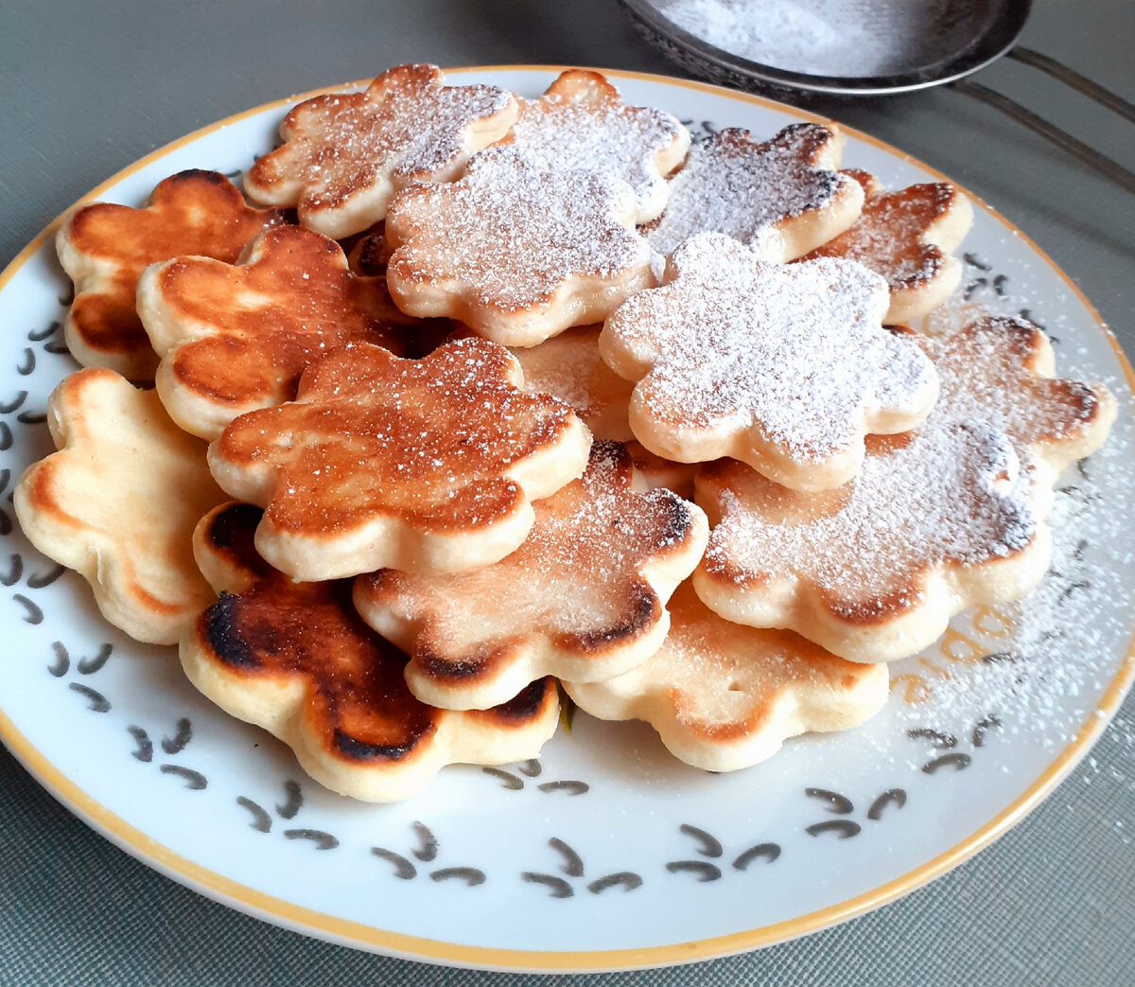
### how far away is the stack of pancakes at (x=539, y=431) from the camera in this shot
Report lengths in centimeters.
34.5

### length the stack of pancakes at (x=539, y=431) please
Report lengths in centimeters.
23.0

